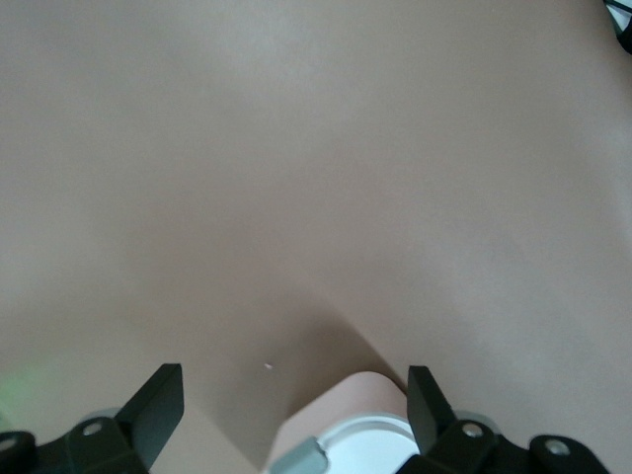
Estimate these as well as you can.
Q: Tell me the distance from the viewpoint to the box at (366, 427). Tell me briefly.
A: It's 374 millimeters away.
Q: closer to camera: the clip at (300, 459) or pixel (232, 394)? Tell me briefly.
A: It's the clip at (300, 459).
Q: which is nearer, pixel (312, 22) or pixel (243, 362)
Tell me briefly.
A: It's pixel (312, 22).
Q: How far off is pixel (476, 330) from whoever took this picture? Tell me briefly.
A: Pixel (476, 330) sits about 509 millimeters away.
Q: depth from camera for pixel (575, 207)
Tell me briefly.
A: Approximately 471 millimeters.
